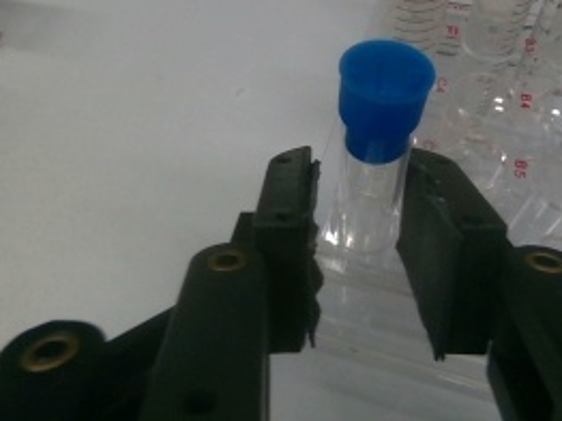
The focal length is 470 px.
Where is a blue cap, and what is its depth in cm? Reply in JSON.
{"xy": [387, 71], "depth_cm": 6.6}
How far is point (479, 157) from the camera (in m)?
0.110
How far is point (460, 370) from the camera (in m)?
0.158
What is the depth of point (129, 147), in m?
0.221
